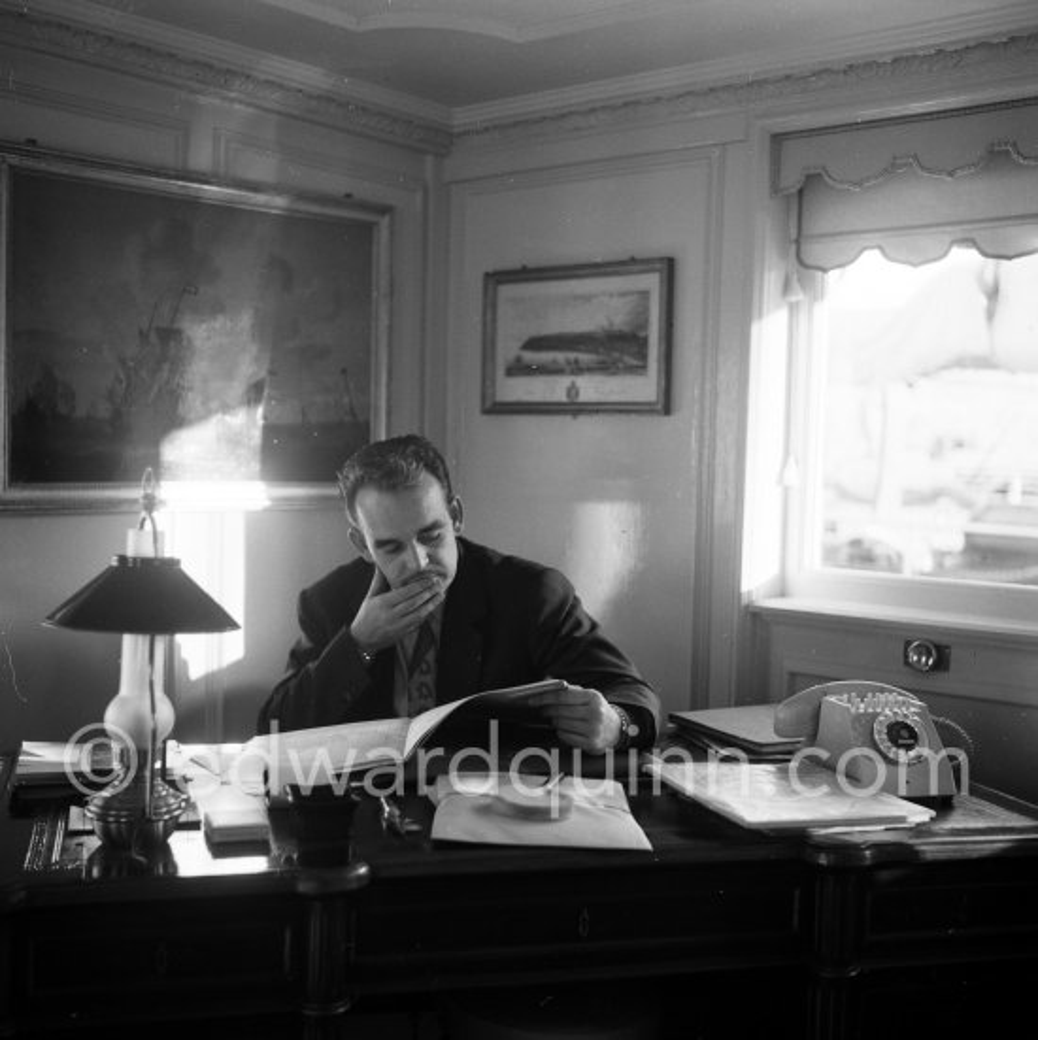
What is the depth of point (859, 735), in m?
2.51
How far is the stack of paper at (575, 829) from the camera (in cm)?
214.3
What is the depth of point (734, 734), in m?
2.96
